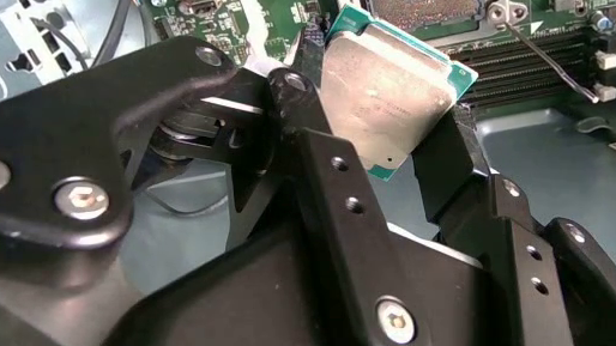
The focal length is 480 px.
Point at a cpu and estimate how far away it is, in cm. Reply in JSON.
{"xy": [385, 99], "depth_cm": 14.6}
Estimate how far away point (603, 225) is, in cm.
20.9
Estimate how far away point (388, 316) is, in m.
0.06
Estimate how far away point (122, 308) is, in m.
0.06
